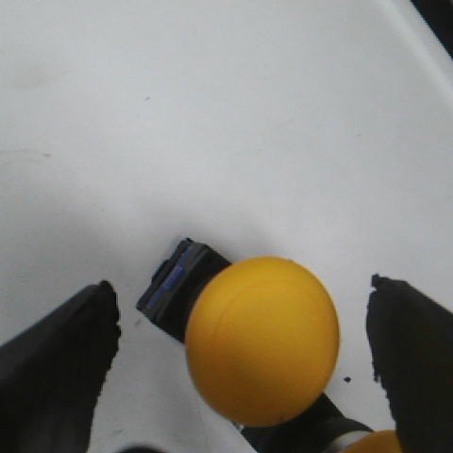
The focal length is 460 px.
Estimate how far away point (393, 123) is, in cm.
21.9
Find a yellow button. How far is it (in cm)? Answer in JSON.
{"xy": [261, 338], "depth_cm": 10.9}
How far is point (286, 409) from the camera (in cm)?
10.9
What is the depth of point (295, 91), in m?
0.20
